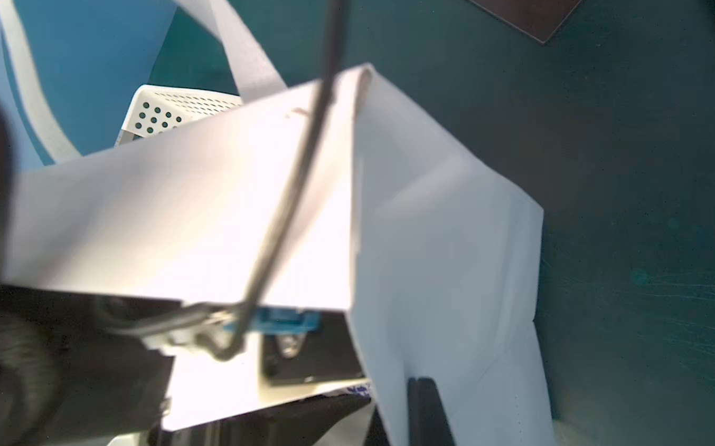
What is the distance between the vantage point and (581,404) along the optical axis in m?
0.266

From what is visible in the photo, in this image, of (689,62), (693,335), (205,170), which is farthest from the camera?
(689,62)

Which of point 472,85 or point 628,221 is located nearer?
point 628,221

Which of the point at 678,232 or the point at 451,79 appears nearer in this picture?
the point at 678,232

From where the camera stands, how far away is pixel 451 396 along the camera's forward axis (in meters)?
0.127

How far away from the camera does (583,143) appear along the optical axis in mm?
296

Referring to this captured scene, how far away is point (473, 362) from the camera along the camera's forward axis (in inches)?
5.87

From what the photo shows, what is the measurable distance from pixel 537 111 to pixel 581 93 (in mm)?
39

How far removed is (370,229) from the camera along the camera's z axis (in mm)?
90

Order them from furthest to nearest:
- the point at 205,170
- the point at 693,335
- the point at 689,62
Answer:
the point at 689,62 → the point at 693,335 → the point at 205,170

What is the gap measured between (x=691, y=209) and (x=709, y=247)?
0.095ft

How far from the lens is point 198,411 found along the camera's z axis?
0.140 m

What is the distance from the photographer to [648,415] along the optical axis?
0.244 meters

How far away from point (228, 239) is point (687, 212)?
328 millimetres

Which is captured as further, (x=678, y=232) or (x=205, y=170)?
(x=678, y=232)

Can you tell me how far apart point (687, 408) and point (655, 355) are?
0.035 m

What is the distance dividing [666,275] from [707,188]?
7.0 centimetres

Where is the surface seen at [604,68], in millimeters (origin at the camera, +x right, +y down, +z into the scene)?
(226, -132, 298)

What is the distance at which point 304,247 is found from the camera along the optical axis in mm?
85

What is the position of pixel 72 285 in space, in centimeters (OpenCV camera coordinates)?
(-7.7, 1.6, 10.6)

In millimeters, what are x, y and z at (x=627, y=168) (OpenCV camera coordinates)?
(227, -43, 276)

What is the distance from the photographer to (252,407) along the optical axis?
0.134 metres

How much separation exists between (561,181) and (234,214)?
298 millimetres
